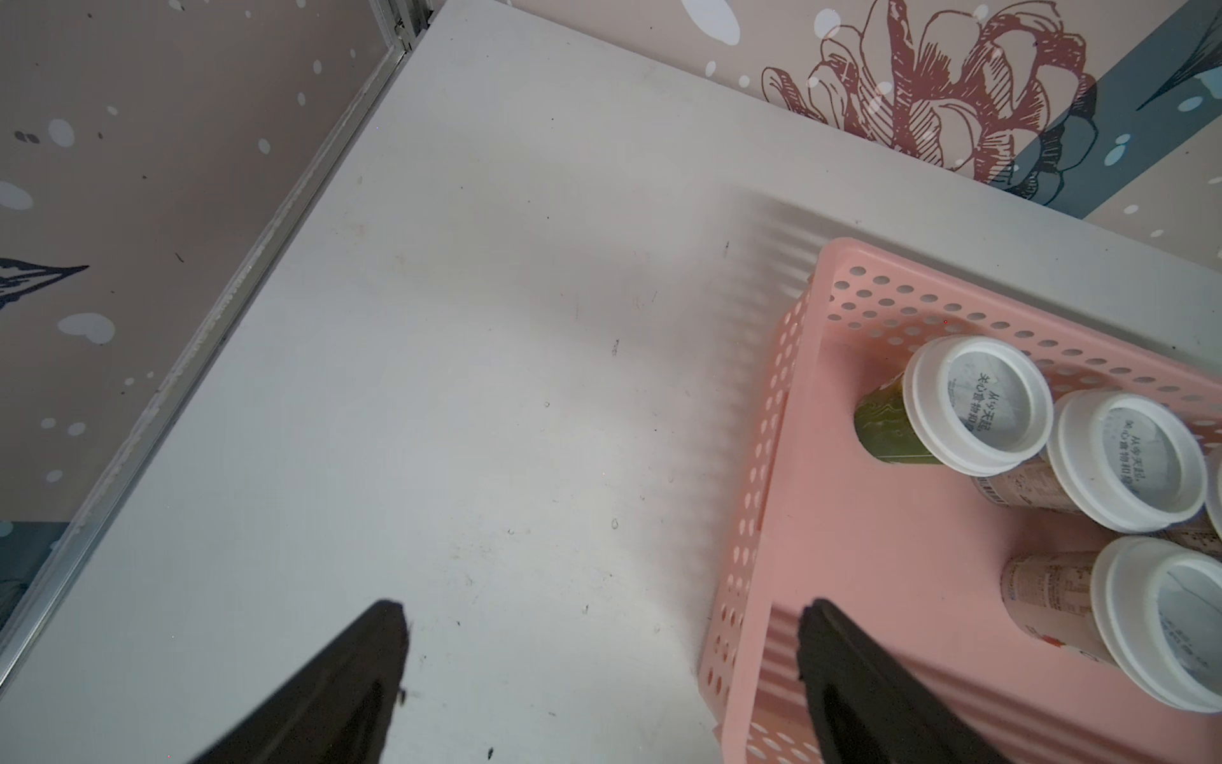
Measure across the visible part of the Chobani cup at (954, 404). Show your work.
Physical size ≈ 6.5 cm
Edges: (945, 464), (966, 337)
Size in pixels = √((966 − 945)² + (464 − 337)²) = 129 px
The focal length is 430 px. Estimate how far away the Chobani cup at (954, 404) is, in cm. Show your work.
Distance from the camera = focal length × physical size ÷ size in pixels = 430 × 6.5 ÷ 129 = 21.7 cm
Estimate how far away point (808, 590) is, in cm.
26.6
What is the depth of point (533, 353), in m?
0.296
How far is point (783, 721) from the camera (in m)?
0.244
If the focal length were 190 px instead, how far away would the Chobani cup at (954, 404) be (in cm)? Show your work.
Distance from the camera = focal length × physical size ÷ size in pixels = 190 × 6.5 ÷ 129 = 9.6 cm
